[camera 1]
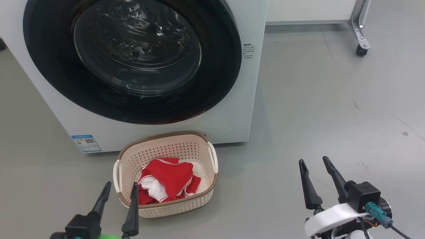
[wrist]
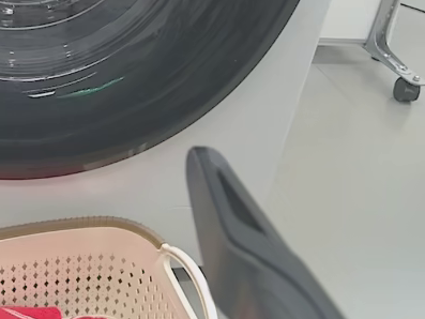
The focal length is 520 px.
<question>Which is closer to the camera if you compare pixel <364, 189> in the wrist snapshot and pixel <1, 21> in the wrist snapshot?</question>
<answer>pixel <1, 21> in the wrist snapshot</answer>
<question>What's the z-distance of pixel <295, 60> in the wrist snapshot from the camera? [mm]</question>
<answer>536</answer>
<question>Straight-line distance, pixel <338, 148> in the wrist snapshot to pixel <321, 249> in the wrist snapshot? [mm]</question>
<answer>292</answer>
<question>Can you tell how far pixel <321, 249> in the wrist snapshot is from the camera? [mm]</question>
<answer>832</answer>
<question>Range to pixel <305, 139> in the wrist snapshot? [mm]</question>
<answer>1067</answer>
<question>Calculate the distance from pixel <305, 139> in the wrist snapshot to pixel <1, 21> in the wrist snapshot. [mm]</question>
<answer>728</answer>
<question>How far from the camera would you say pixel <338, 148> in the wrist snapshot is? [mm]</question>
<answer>1068</answer>
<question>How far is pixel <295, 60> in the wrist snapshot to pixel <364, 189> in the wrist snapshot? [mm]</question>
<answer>499</answer>
